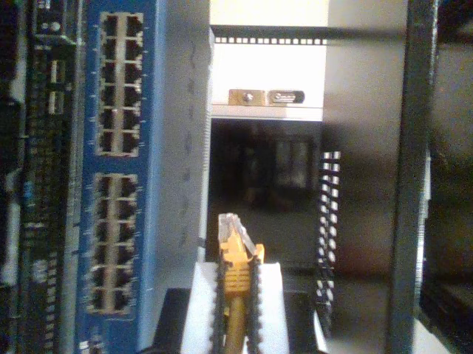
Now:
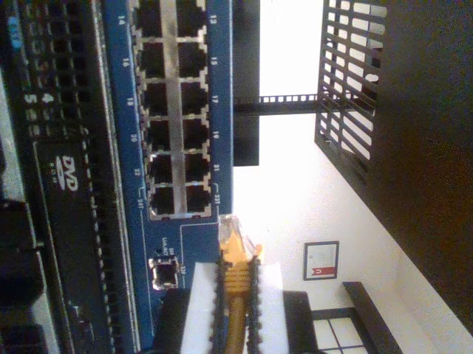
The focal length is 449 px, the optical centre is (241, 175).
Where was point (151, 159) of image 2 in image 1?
[94, 270]
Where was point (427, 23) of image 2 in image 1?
[349, 205]
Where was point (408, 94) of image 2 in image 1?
[343, 258]
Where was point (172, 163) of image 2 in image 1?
[107, 273]
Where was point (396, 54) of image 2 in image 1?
[340, 227]
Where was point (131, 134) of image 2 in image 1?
[84, 252]
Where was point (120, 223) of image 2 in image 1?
[66, 308]
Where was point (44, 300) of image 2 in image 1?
out of view
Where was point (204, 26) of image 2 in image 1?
[134, 193]
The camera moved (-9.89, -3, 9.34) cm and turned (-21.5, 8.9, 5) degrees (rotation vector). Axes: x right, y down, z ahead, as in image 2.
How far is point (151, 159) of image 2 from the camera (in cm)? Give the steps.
Same point in image 1: (94, 270)
Lens distortion: small
Corrected for the turn = (94, 270) rotated by (21.5, -8.9, -5) degrees = (16, 116)
Shift in x = 16 - 151 = -135 px
Pixels from centre = 16 - 241 = -225 px
Depth = (focal length · move right - pixels from centre · move ahead) / shift = (449 · (-9.89) - (-225) · 9.34) / (-135) = (-4440.61 - (-2101.5)) / (-135) = -2339.11 / (-135) = 17.3 cm
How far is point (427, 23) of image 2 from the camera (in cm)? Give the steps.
Same point in image 1: (349, 205)
Lens distortion: small
Corrected for the turn = (349, 205) rotated by (21.5, -8.9, -5) degrees = (275, 26)
Shift in x = 275 - 427 = -152 px
Pixels from centre = 275 - 241 = 34 px
Depth = (focal length · move right - pixels from centre · move ahead) / shift = (449 · (-9.89) - 34 · 9.34) / (-152) = (-4440.61 - 317.56) / (-152) = -4758.17 / (-152) = 31.3 cm
